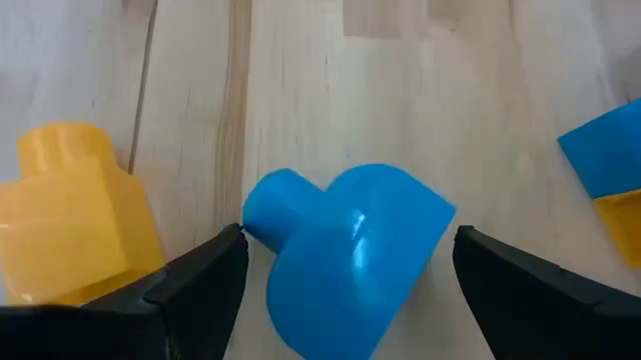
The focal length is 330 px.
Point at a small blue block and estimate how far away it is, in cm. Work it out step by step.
Location: (345, 245)
Edges: (276, 332), (375, 164)
Size in pixels = √((375 - 276)² + (332 - 164)²) = 195 px
Actual size ≈ 5.6 cm
Distance from the camera = focal length × actual size / size in pixels = 330 × 5.6 / 195 = 9.5 cm
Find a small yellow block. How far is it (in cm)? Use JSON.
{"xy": [69, 216], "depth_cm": 9.2}
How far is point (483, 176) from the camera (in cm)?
14.1
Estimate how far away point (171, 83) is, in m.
0.140
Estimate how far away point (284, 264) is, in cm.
9.0
